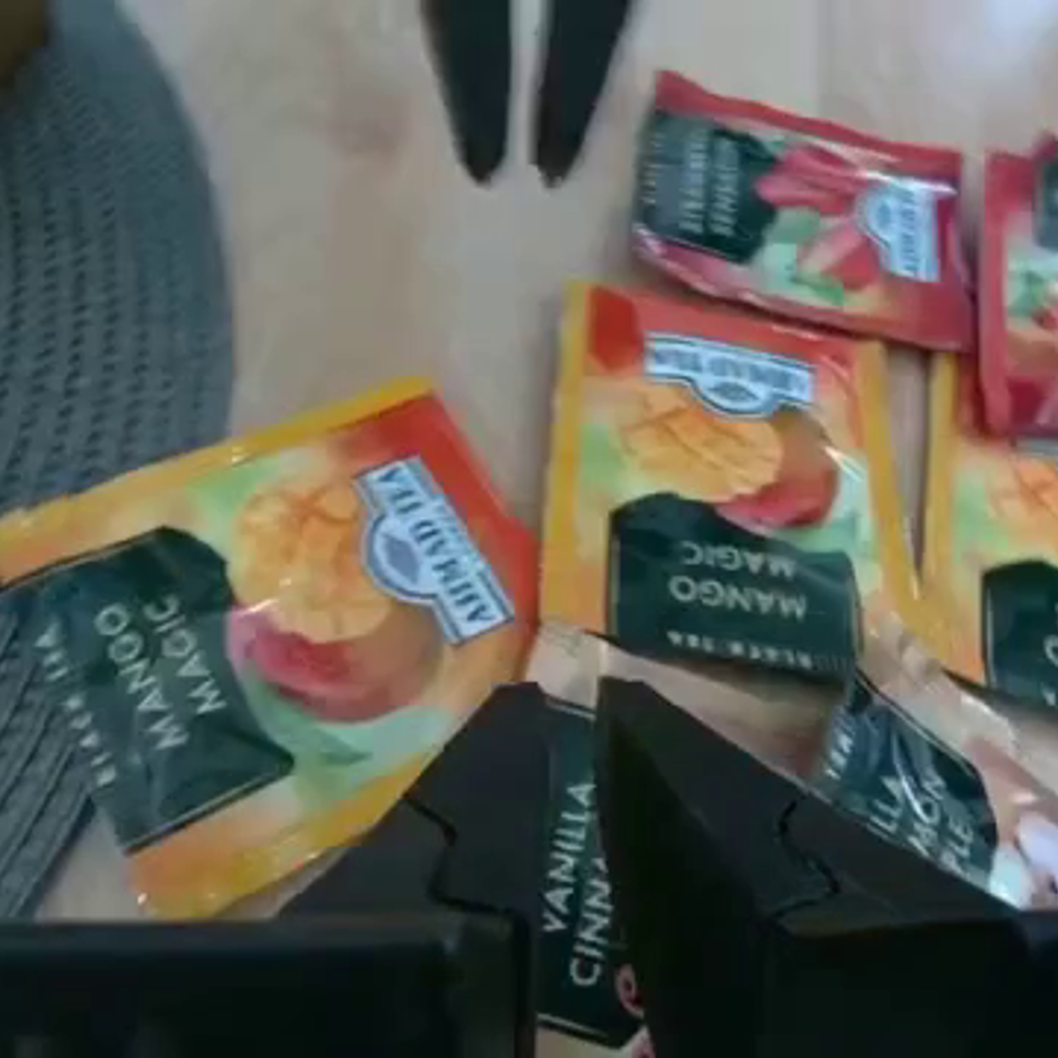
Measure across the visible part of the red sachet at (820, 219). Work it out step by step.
Real size ~ 7.1 cm
Edges: (639, 170), (962, 259)
Size in pixels = sqrt((962 - 639)**2 + (259 - 170)**2) = 335 px
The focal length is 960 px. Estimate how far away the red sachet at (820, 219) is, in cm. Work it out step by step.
Depth = focal length * real size / size in pixels = 960 * 7.1 / 335 = 20.3 cm
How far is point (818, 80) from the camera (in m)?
0.23
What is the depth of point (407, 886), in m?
0.06
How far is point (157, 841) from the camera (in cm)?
12.2
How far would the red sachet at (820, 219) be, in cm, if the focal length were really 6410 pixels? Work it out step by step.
Depth = focal length * real size / size in pixels = 6410 * 7.1 / 335 = 135.9 cm
